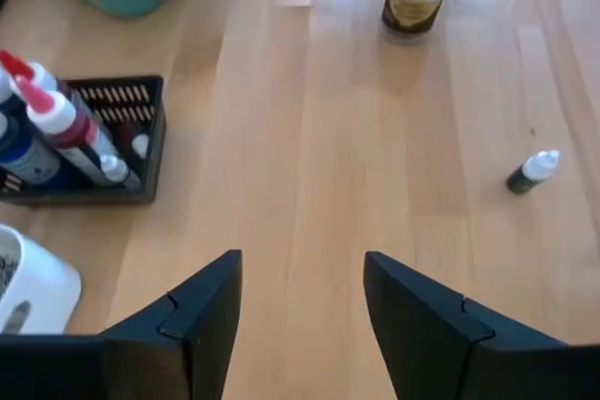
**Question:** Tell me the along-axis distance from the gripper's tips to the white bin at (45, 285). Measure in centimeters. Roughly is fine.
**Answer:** 11cm

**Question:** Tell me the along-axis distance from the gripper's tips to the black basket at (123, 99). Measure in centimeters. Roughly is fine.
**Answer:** 24cm

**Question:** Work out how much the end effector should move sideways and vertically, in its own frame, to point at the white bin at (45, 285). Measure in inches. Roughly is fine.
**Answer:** left: 6in; down: 3in

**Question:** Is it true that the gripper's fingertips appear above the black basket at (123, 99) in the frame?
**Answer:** no

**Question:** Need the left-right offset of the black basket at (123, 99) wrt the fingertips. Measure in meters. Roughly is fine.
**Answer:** left: 0.14m

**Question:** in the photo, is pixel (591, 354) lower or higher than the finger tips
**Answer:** lower

